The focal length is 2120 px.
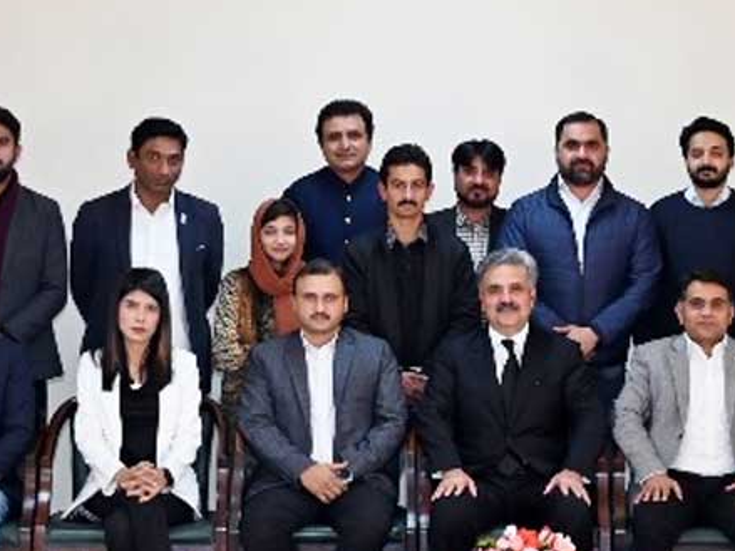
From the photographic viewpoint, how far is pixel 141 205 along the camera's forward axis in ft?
25.2

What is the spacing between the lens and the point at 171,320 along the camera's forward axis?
288 inches

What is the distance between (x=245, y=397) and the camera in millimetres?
6970

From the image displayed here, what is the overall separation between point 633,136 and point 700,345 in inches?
91.3

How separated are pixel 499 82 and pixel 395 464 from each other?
260 centimetres

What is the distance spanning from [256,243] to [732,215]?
1.70 metres

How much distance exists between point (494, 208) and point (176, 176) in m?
1.14

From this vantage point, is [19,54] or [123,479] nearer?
[123,479]

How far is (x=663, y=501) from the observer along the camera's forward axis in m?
6.67

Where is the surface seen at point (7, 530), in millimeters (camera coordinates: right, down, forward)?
(-1149, 815, 6846)

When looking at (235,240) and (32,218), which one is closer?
(32,218)

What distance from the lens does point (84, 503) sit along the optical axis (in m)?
6.99

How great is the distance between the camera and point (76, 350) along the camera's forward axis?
925 centimetres

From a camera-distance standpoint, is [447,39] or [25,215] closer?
[25,215]

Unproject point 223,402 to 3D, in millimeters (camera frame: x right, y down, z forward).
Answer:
(-497, 441, 7390)

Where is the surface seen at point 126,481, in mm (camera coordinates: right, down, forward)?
(-765, 655, 6791)

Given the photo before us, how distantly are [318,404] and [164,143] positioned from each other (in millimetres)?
1222

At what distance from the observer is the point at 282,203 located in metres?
7.36

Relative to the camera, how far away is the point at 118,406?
276 inches

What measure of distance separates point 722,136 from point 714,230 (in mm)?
334

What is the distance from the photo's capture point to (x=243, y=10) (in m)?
9.17
